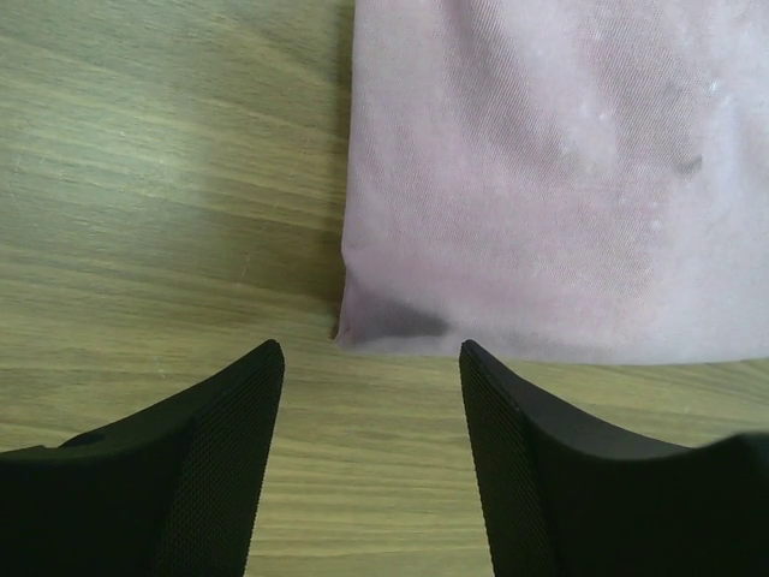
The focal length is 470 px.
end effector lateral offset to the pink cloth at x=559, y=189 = right: 6.4 cm
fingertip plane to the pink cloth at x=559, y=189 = 4.5 cm
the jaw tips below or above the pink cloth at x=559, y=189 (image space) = below
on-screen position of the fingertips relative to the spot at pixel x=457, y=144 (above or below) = below
